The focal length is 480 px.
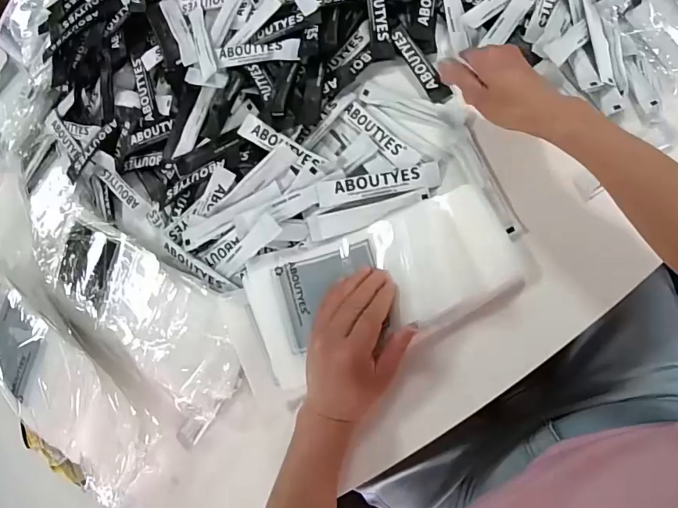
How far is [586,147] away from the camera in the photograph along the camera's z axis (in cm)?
33.9

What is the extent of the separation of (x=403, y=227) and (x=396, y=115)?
132mm

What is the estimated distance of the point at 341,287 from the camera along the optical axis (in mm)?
428

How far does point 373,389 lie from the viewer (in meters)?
0.41

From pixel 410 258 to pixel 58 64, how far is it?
53.7cm

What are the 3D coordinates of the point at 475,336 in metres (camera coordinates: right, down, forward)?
(0.119, 0.075, 0.413)

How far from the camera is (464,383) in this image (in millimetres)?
417

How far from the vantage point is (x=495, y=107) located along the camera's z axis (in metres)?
0.37

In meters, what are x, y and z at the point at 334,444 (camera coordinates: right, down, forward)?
(-0.010, 0.167, 0.398)

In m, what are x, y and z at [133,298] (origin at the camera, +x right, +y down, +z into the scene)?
(-0.227, 0.054, 0.493)

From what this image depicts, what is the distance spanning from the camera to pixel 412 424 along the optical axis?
42.8 centimetres

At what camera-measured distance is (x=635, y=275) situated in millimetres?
385

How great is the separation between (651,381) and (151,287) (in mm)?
567

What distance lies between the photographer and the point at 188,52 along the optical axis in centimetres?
53.9

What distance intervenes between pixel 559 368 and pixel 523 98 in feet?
1.15

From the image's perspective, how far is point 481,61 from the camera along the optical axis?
0.38 m
